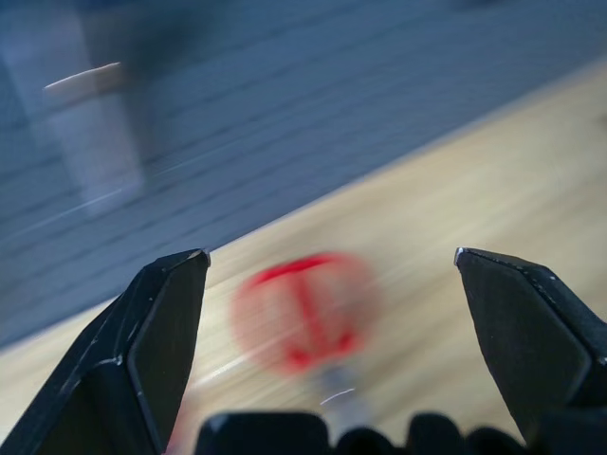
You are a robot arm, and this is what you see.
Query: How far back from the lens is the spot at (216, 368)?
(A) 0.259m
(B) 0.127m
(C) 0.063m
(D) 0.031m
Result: A
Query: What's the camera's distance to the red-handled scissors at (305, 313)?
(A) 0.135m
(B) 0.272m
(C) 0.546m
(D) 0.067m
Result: B
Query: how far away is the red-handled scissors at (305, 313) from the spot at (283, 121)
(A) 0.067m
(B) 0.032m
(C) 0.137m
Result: C
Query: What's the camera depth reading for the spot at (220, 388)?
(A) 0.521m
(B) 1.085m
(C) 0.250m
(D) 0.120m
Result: C
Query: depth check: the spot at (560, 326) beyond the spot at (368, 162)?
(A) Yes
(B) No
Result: B
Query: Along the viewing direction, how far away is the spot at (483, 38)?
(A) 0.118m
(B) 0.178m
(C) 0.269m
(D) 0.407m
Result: C
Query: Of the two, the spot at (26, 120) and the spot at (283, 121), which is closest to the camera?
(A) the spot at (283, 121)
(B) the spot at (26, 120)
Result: B
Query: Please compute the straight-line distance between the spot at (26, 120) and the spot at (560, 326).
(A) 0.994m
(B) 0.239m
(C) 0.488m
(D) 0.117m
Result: B
